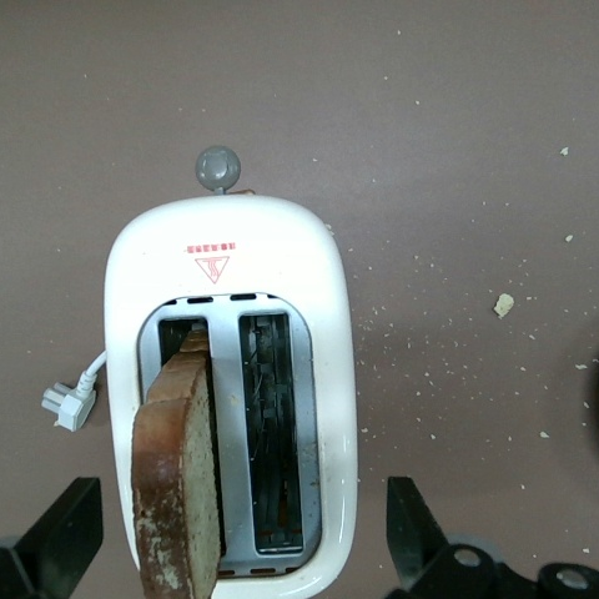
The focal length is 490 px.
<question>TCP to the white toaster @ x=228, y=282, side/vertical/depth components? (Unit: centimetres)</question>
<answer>Left: 1.3 cm, then up: 6.6 cm, then forward: 8.3 cm</answer>
